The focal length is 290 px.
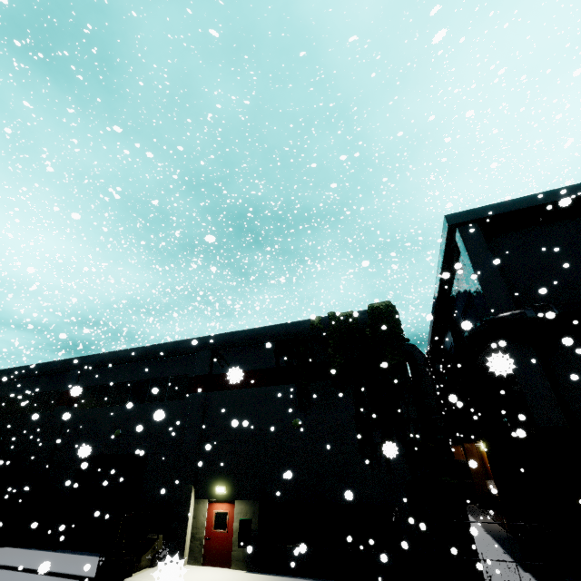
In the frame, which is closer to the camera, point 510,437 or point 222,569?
point 222,569

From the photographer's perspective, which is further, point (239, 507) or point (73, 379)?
point (73, 379)

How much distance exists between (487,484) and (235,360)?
2947 cm

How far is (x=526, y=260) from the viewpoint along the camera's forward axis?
14.4 metres

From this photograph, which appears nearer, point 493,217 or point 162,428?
point 493,217

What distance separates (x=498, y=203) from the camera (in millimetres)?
15422

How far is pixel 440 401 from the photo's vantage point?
2888 centimetres

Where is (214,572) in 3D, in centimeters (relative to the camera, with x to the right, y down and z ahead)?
(-317, 1180, 1216)

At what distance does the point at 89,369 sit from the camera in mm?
20953

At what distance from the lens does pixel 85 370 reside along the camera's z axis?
21.0 m

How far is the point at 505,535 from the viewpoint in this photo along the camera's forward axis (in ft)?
57.2

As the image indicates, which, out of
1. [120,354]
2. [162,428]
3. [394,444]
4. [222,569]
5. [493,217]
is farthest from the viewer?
[120,354]

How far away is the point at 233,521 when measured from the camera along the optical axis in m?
13.3

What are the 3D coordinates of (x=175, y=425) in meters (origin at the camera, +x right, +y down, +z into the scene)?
(-6.53, 7.66, 16.52)

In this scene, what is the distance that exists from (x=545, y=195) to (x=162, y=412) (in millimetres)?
19305

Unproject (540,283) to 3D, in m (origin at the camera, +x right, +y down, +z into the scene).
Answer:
(11.83, -0.32, 13.74)

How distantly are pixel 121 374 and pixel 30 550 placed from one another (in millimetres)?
9608

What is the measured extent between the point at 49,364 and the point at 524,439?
102 feet

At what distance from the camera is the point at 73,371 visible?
21125mm

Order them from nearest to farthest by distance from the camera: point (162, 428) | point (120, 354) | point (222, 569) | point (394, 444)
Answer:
point (394, 444) < point (222, 569) < point (162, 428) < point (120, 354)

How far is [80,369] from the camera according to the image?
21.1 metres

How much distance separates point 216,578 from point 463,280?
19.8 m

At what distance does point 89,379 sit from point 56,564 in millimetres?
10124
